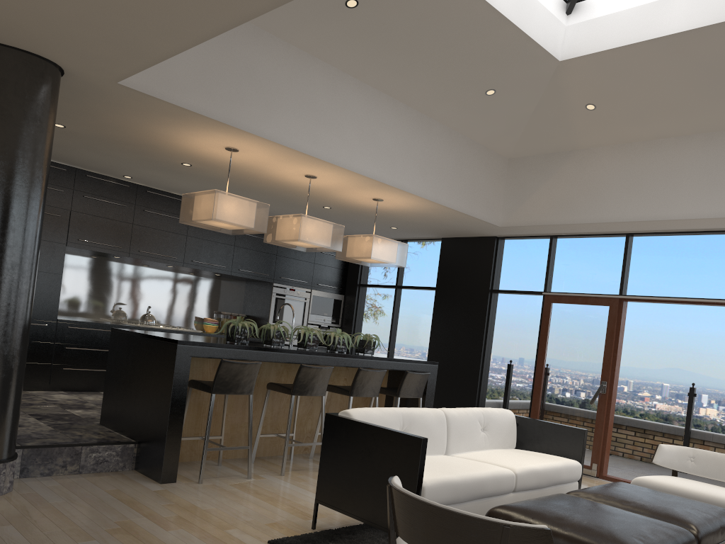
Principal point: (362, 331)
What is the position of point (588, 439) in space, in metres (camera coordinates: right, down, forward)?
(2.53, 1.21, 7.02)

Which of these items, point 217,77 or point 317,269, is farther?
point 317,269

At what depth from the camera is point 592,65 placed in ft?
18.2

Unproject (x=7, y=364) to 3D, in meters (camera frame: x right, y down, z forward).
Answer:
(-2.20, 0.20, 3.87)

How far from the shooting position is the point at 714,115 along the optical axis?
5.67 m

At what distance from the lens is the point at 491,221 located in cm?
730

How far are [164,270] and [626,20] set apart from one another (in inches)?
243

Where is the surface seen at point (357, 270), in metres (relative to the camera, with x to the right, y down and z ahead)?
(-0.08, -0.97, 9.85)

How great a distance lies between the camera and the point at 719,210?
19.0 feet

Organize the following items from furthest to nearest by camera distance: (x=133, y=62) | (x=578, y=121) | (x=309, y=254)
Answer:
(x=309, y=254) → (x=578, y=121) → (x=133, y=62)

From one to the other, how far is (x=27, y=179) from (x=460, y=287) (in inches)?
224

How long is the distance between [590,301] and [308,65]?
4048 mm

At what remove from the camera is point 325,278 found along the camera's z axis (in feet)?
31.7

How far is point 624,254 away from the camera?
6928 millimetres

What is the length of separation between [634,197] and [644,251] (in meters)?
0.76

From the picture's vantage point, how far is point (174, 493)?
174 inches

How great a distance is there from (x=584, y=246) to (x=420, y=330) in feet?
8.55

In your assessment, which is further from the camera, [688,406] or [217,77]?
[688,406]

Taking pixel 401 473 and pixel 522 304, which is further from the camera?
pixel 522 304

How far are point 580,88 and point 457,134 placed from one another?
134 centimetres

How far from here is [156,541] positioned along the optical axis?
3.46 meters

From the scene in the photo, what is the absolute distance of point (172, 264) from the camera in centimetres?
786

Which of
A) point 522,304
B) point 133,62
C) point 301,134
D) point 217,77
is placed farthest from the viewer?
point 522,304
